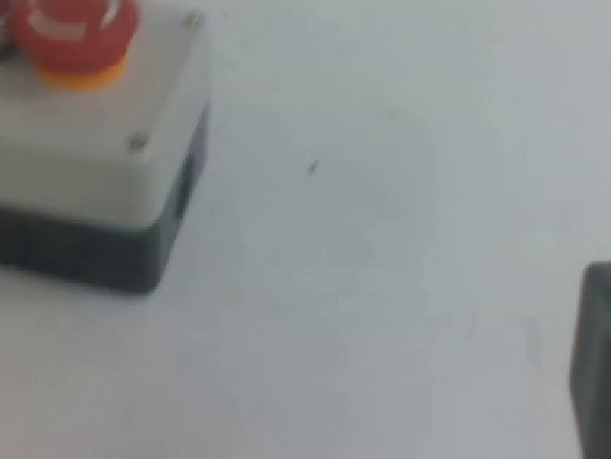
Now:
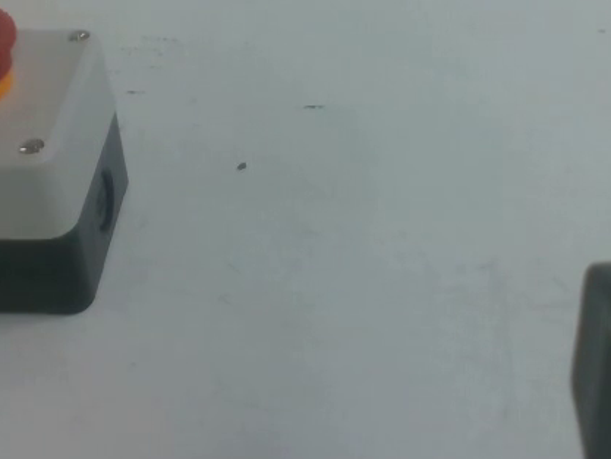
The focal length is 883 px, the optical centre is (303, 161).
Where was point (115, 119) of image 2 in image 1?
[206, 107]
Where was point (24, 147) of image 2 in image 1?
[129, 142]
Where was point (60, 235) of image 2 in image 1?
[143, 228]
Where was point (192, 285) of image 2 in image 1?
[252, 286]
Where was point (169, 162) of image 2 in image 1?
[245, 150]
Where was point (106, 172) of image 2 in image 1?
[189, 160]
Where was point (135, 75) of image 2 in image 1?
[224, 50]
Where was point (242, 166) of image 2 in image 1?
[312, 167]
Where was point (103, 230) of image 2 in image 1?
[176, 217]
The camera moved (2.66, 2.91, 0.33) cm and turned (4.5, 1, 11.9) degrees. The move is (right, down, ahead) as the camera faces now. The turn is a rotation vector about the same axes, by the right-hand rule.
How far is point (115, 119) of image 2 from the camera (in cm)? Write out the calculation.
In image 1: (206, 107)
Lens distortion: small
Without the rotation = (206, 107) rotated by (-4.5, -1, -11.9) degrees = (189, 199)
Parallax in y = 199 − 119 = 80 px
Pixels from centre = 199 − 161 = 38 px
Depth = (focal length × move down − pixels from centre × move ahead) / parallax = (883 × 2.91 − 38 × 0.33) / 80 = (2569.53 − 12.54) / 80 = 2556.99 / 80 = 32.0 cm
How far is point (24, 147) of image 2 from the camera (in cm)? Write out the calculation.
In image 1: (129, 142)
Lens distortion: small
Without the rotation = (129, 142) rotated by (-4.5, -1, -11.9) degrees = (120, 249)
Parallax in y = 249 − 147 = 102 px
Pixels from centre = 249 − 161 = 88 px
Depth = (focal length × move down − pixels from centre × move ahead) / parallax = (883 × 2.91 − 88 × 0.33) / 102 = (2569.53 − 29.04) / 102 = 2540.49 / 102 = 24.9 cm
